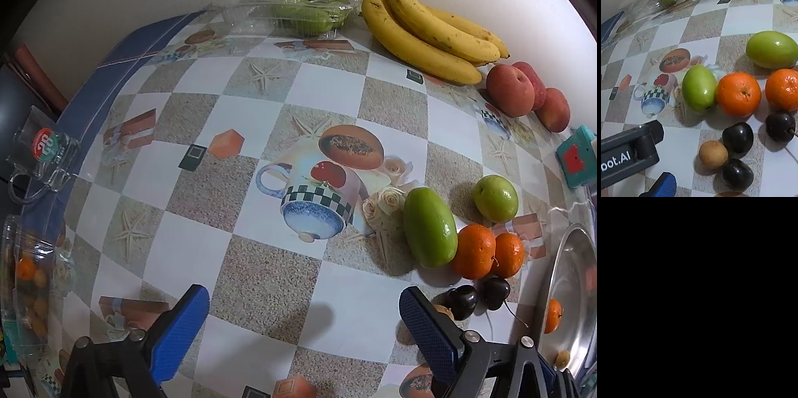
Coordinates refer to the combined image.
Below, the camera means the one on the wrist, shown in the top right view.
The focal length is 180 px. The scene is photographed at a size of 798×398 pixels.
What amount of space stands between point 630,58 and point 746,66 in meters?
0.22

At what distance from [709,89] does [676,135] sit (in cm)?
6.7

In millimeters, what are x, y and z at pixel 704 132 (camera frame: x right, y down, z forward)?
(5, 34, 175)

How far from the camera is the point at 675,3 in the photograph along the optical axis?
337 millimetres

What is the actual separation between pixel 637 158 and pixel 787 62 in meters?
0.15

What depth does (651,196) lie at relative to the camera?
82mm

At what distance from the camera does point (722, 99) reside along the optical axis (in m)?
0.14

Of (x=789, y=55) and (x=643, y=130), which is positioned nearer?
(x=643, y=130)

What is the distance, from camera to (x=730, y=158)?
151mm

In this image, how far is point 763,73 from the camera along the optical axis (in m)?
0.17

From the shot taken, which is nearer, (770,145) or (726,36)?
(770,145)

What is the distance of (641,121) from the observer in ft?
0.75

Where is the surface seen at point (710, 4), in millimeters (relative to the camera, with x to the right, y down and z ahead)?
(9, -161, 271)

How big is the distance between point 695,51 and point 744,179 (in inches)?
6.80

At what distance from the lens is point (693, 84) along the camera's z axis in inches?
6.49

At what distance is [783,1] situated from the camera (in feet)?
0.67

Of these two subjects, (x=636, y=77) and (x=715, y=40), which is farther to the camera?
(x=636, y=77)

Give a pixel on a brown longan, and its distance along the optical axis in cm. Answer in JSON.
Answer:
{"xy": [713, 154], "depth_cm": 13.9}
